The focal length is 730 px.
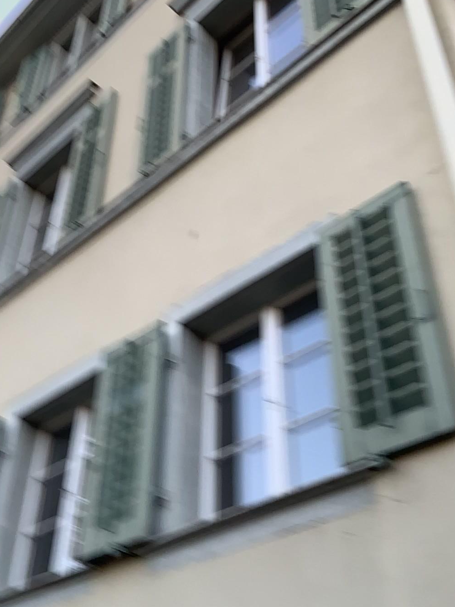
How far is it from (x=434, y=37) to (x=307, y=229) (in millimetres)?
1086

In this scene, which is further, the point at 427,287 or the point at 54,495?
the point at 54,495

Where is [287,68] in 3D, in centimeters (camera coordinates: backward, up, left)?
(-452, 146, -37)

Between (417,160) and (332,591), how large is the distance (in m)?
1.81

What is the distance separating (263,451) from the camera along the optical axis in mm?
3416

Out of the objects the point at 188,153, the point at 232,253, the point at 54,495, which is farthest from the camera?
the point at 188,153

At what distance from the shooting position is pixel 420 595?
7.53ft

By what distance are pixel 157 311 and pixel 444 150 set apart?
1930 mm

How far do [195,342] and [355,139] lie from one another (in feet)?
4.42

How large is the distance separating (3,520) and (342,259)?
2.68 meters

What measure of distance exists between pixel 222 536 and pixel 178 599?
328mm

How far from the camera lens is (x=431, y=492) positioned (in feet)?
7.98

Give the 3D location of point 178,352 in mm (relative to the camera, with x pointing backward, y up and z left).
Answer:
(-3825, -256, 260)

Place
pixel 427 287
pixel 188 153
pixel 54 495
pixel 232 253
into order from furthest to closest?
pixel 188 153
pixel 54 495
pixel 232 253
pixel 427 287

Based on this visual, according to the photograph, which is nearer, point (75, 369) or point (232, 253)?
point (232, 253)

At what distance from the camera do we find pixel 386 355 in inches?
109

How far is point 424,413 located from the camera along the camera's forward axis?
2.54 metres

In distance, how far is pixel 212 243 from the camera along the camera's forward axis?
4.20 meters

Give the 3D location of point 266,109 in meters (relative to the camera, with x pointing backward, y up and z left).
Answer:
(-4.49, 1.20, -0.24)

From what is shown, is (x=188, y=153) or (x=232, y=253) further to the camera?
(x=188, y=153)

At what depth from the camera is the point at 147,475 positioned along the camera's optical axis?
136 inches

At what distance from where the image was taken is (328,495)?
107 inches

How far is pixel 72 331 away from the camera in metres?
4.92
